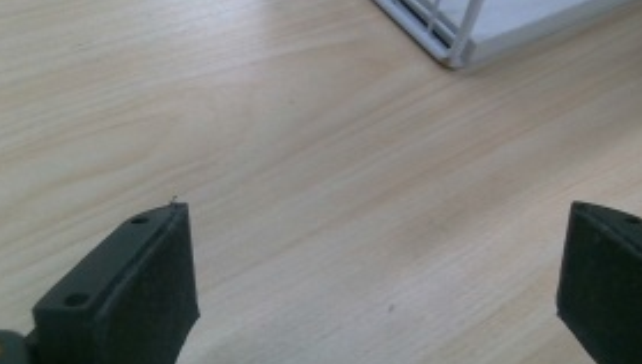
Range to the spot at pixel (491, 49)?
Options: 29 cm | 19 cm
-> 19 cm
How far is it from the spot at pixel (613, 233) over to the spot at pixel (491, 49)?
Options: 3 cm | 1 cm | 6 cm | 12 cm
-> 12 cm
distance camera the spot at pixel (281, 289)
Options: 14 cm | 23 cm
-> 14 cm
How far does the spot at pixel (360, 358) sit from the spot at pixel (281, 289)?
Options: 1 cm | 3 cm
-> 3 cm
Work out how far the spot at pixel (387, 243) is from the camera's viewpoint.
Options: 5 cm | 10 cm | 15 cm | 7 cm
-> 15 cm
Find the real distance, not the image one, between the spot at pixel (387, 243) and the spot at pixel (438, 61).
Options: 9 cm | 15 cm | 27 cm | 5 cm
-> 9 cm
